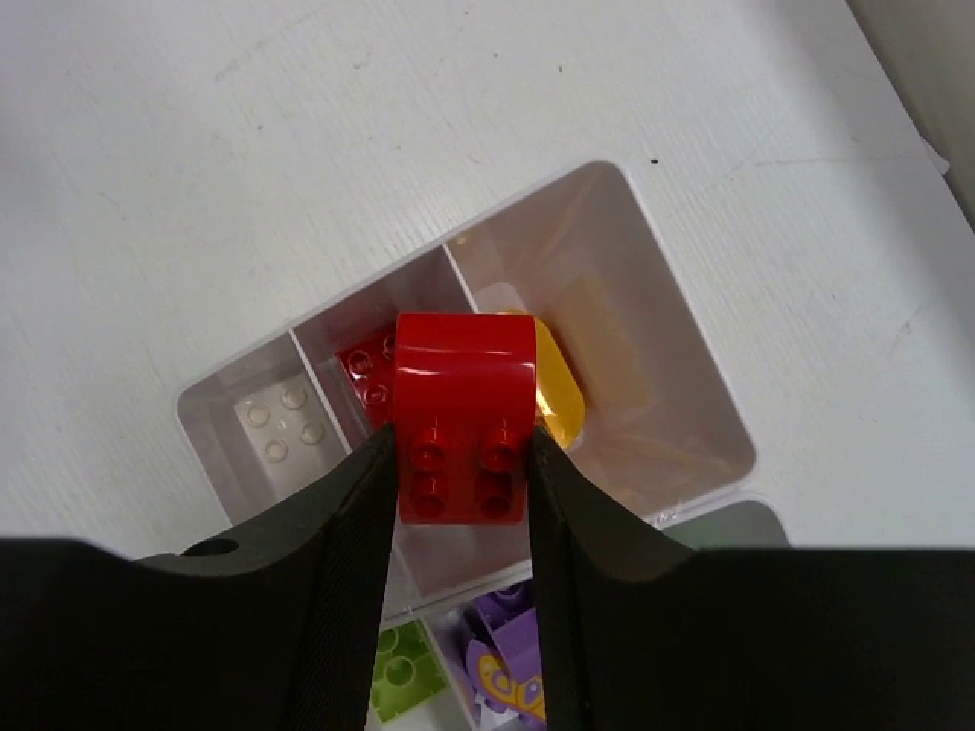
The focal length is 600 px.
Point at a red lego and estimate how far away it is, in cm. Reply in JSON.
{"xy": [465, 366], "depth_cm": 13.1}
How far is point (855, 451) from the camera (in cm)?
31.0
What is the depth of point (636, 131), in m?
0.302
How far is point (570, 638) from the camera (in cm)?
7.2
